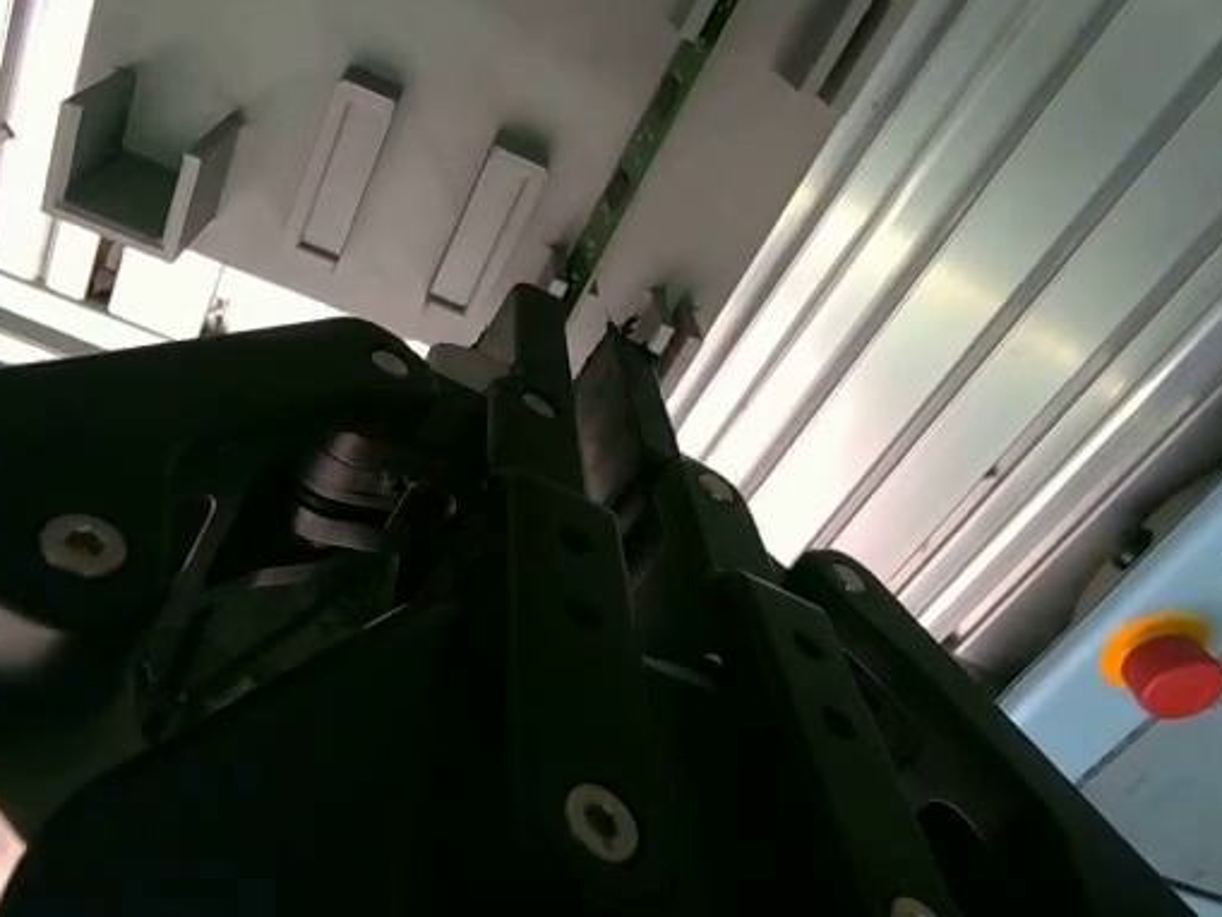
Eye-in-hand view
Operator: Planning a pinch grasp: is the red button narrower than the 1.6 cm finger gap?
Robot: no
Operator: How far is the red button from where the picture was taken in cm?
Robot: 31.8
